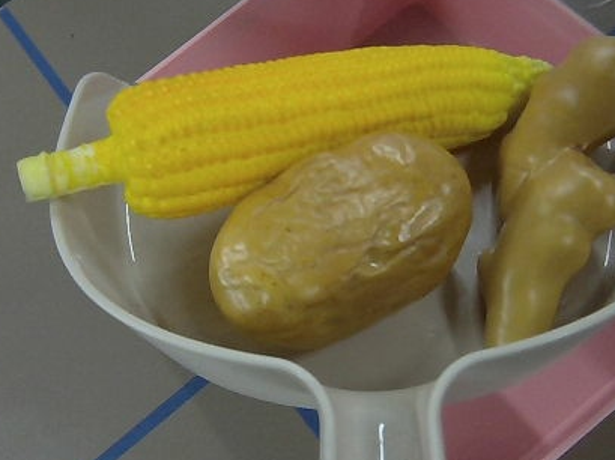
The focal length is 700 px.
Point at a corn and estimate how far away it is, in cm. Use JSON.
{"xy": [199, 137], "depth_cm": 20.3}
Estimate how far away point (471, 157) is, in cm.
24.7
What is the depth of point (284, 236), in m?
0.199
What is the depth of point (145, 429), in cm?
46.2
